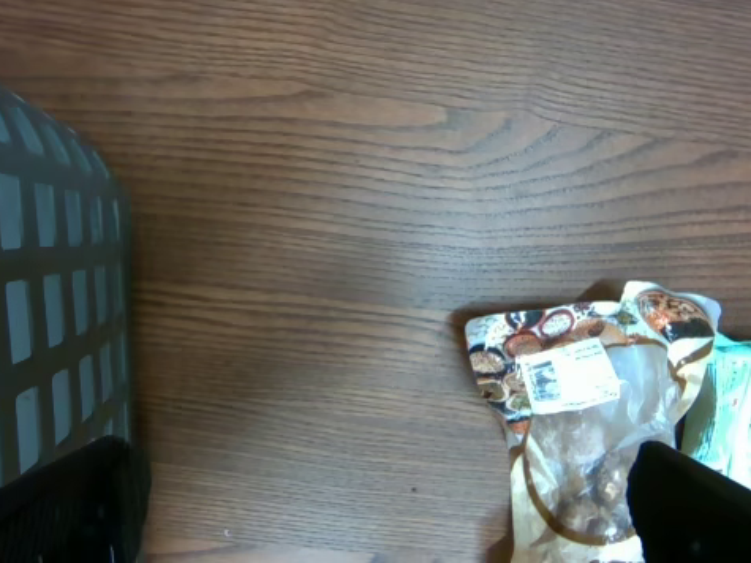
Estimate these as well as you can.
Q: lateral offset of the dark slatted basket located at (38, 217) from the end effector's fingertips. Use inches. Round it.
Approximately 5 in left.

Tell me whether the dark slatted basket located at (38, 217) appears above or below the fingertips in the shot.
In the shot, the dark slatted basket located at (38, 217) is above the fingertips.

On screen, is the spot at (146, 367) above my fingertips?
Yes.

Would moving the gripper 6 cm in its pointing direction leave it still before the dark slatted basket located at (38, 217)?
yes

